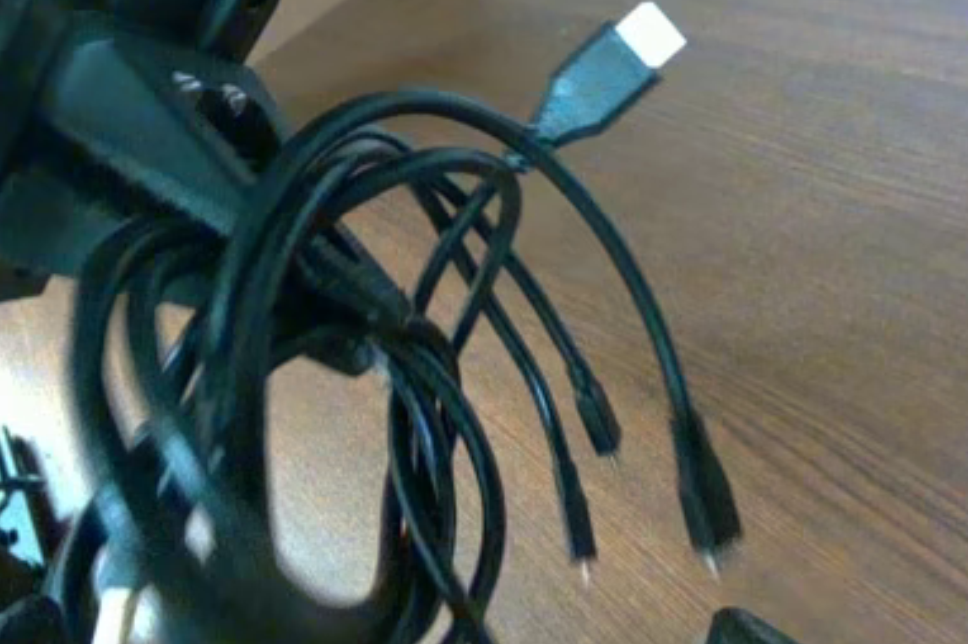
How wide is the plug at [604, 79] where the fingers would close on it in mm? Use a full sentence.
The plug at [604, 79] has a width of 17 mm.
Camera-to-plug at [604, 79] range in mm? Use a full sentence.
The plug at [604, 79] is at a depth of 183 mm.
